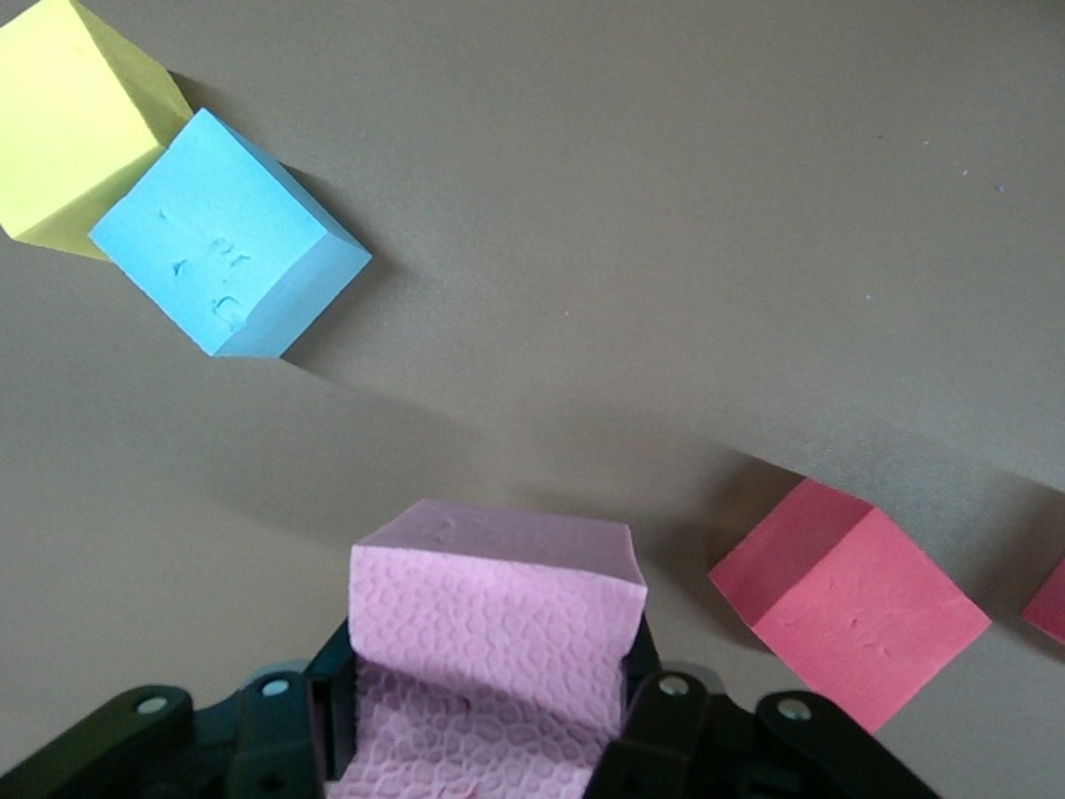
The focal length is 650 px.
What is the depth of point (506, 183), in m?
0.27
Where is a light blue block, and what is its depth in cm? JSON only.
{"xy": [220, 237], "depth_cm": 22.0}
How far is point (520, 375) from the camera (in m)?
0.28
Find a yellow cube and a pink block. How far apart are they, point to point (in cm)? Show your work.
Yellow cube: at (94, 109), depth ~ 21.7 cm
Pink block: at (834, 586), depth ~ 22.3 cm
Offset in the image plane ~ 30.2 cm
Depth offset = 22.3 - 21.7 = 0.6 cm
Straight-line distance = sqrt(offset in the image plane**2 + depth offset**2) = sqrt(30.2**2 + 0.6**2) = 30.2 cm
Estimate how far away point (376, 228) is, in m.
0.28
